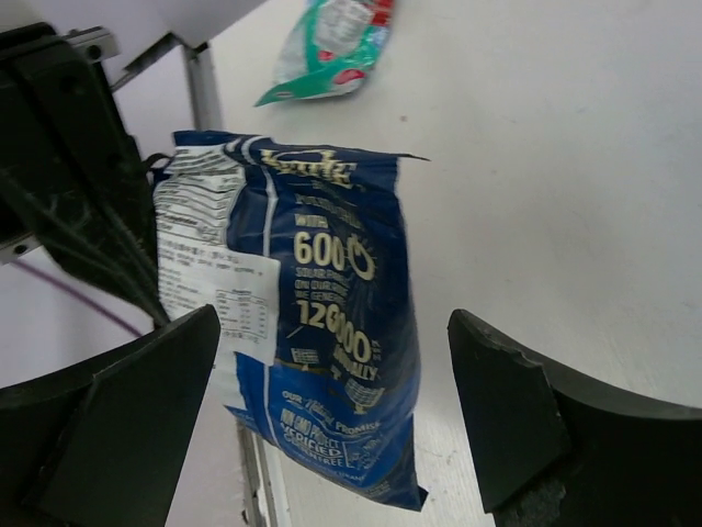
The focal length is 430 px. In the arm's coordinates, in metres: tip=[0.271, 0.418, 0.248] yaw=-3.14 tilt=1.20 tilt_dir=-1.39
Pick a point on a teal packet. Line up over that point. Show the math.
Teal packet: pixel (329, 46)
Going straight down, the gripper lands at: (349, 323)
Error right in the picture ≈ -0.100 m
Error up in the picture ≈ 0.303 m
Picture right, in the arm's axes = (cos(yaw), sin(yaw)) = (cos(-3.14), sin(-3.14)) = (-1.000, -0.002)
Picture up, in the arm's axes = (-sin(yaw), cos(yaw)) = (0.002, -1.000)
Move = error right × picture right + error up × picture up = -0.100 × (-1.000, -0.002) + 0.303 × (0.002, -1.000) = (0.101, -0.303) m
New position = tip + move = (0.271, 0.418) + (0.101, -0.303) = (0.372, 0.115) m
Length of the move = √(0.101² + (-0.303)²) = 0.319 m
Lined up already (within 0.02 m)? 0.319 ≥ 0.02, so no
